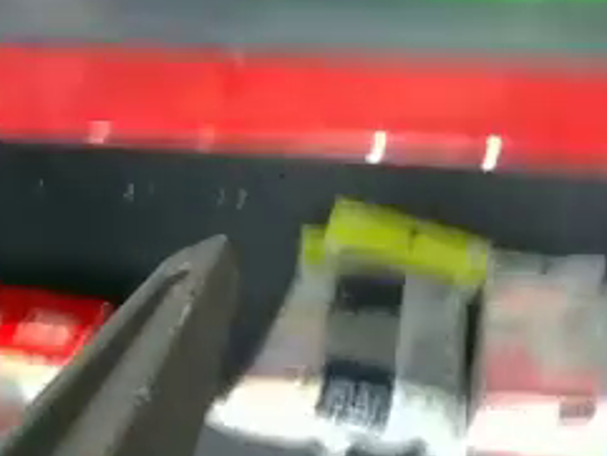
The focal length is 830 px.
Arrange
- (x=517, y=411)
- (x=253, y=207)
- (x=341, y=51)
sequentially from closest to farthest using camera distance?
(x=341, y=51), (x=517, y=411), (x=253, y=207)

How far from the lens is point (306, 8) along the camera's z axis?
1.301ft

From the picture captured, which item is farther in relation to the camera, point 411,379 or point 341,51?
point 411,379

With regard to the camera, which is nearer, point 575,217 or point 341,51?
point 341,51

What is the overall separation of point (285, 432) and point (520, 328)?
0.733 feet

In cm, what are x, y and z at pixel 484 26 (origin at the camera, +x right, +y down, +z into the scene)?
(7.9, -8.8, 36.2)

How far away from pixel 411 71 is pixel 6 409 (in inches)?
21.75

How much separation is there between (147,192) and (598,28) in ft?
1.968

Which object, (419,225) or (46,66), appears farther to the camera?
(419,225)

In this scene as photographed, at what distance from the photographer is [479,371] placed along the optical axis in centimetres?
70.1

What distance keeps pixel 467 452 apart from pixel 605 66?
43.0 centimetres

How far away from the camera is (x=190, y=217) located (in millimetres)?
882

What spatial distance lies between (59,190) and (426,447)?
1.531 ft

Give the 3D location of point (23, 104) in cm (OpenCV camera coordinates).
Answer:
(-12.4, -5.5, 41.9)

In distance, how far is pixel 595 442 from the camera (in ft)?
2.080

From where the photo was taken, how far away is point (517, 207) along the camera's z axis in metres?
0.764

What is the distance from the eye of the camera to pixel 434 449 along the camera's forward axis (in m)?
0.669

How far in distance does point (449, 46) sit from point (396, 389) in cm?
39.7

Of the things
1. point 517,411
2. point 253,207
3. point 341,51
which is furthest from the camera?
point 253,207

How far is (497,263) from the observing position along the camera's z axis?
30.74 inches

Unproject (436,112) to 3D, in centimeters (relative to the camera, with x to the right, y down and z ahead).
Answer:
(5.7, -4.9, 35.3)

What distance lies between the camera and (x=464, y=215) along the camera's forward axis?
78.4 cm

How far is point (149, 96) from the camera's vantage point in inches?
15.59
